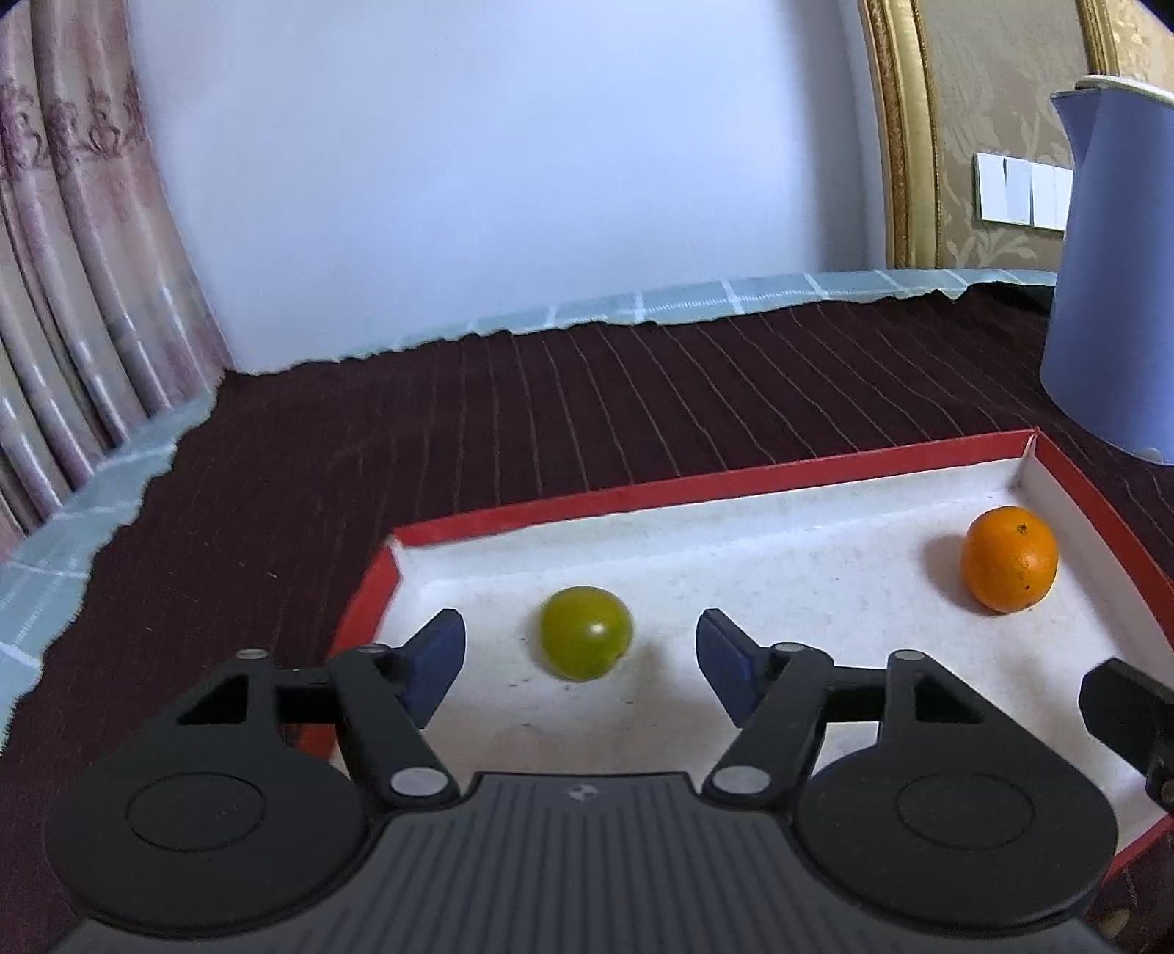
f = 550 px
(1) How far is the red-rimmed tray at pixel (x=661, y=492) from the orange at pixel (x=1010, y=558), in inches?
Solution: approx 5.7 in
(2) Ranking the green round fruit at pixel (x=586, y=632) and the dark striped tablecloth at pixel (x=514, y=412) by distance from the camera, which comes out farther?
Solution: The dark striped tablecloth sits farther back.
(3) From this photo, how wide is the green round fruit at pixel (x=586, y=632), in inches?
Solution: Close to 1.3 in.
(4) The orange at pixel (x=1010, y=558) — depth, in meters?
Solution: Around 0.155 m.
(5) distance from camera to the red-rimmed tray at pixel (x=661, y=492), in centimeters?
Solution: It's about 22.6 cm away.
